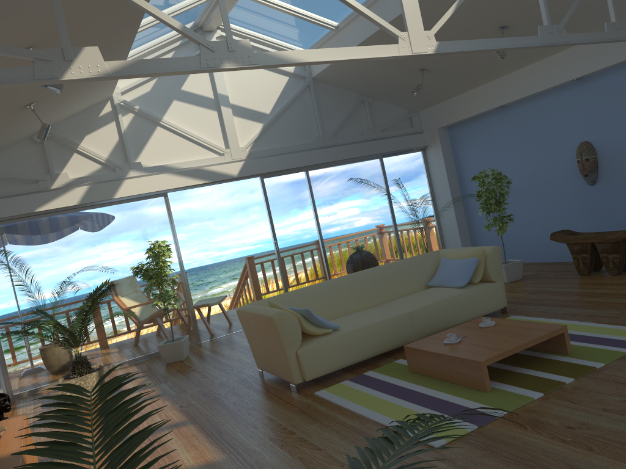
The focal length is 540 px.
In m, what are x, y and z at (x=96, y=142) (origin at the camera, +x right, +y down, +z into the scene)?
(-2.62, -1.11, 6.55)

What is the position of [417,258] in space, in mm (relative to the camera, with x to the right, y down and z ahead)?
(1083, 251, 5633)

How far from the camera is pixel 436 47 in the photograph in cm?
382

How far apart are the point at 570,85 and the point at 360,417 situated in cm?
512

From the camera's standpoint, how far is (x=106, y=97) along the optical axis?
6538 mm

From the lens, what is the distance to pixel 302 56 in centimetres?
335

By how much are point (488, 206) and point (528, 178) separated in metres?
1.28

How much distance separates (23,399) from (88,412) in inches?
61.9

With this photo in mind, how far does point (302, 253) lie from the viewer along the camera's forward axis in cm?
766

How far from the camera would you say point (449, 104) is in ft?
26.5

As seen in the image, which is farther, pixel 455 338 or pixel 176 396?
pixel 176 396

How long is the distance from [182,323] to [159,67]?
4.53 m

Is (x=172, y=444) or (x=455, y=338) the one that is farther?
(x=455, y=338)

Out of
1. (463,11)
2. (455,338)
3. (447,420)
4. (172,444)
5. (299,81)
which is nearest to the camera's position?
(447,420)

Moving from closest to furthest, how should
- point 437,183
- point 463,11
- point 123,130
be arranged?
point 463,11, point 123,130, point 437,183

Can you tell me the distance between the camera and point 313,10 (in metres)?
6.66

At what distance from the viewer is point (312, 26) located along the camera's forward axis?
705cm

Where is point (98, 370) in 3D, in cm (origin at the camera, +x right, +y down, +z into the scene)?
(-213, 136, 538)

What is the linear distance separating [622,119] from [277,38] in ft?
14.6

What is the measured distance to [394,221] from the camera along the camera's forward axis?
837cm

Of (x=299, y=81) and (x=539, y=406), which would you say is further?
(x=299, y=81)

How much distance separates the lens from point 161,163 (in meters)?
6.88

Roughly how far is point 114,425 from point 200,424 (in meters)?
3.04
